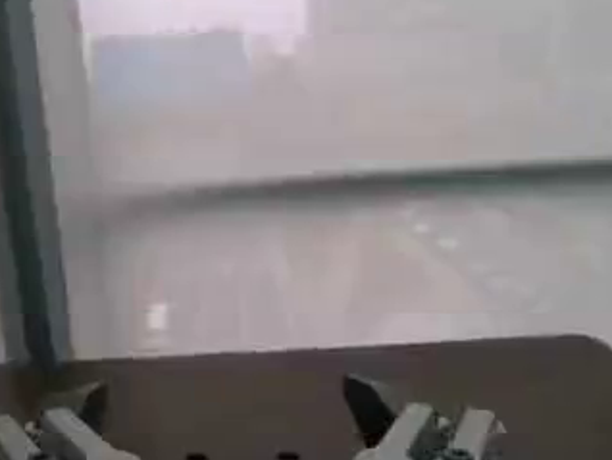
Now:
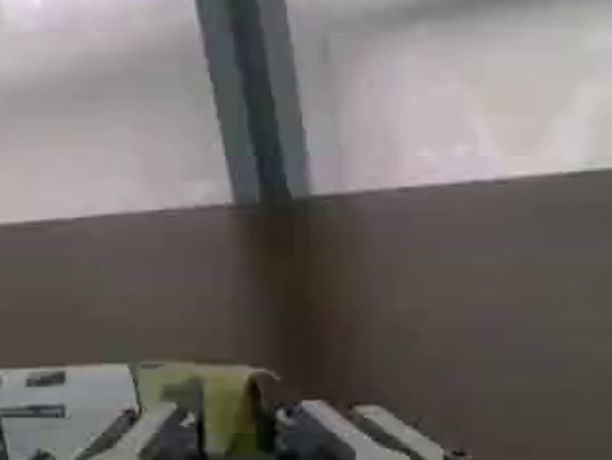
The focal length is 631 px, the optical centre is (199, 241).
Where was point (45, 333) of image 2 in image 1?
out of view
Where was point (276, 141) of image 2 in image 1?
[44, 311]
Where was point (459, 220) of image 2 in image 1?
[167, 405]
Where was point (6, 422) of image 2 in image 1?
out of view
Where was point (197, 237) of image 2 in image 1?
out of view
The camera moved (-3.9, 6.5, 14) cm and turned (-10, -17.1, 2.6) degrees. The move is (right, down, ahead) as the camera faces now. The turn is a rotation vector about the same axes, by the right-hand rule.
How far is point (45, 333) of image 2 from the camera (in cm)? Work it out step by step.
In image 1: out of view, so can't triangulate
Depth ≈ 43.9 cm
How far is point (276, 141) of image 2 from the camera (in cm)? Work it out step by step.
In image 1: (44, 311)
Lens distortion: small
With the camera's turn undone = (44, 311) rotated by (10, 17.1, -2.6) degrees = (237, 202)
Shift in y = 202 - 141 = 61 px
Pixels from centre = 202 - 241 = -39 px
Depth = (focal length · move down - pixels from centre · move ahead) / shift = (631 · 6.5 - (-39) · 14) / 61 = (4101.5 - (-546)) / 61 = 4647.5 / 61 = 76.2 cm
